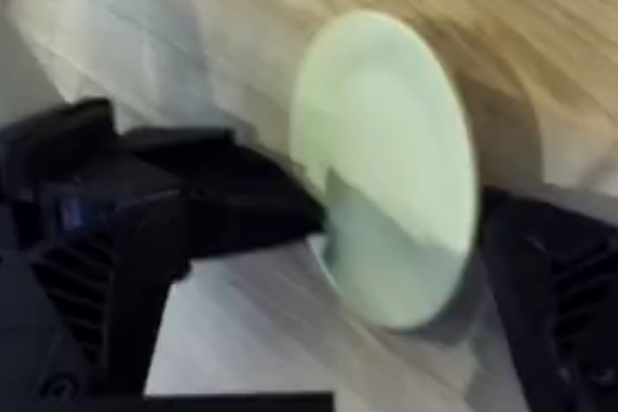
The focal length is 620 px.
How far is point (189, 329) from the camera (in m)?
0.332
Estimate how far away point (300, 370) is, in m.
0.282
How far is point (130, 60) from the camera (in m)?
0.370
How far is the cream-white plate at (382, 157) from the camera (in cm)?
22.2
